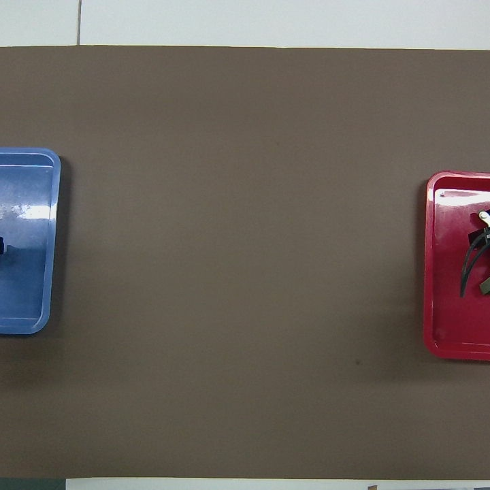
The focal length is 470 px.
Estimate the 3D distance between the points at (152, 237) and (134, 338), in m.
0.185
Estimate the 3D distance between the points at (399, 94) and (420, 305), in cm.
39.9
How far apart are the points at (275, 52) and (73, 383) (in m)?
0.714
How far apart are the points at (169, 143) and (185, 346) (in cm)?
37.7
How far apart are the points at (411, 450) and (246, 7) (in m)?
0.885
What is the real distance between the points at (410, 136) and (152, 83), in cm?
49.9
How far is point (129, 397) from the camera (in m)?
0.831
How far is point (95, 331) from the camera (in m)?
0.841
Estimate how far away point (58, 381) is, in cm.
82.1
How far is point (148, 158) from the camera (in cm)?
87.7
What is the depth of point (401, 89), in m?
0.889
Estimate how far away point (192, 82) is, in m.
0.889
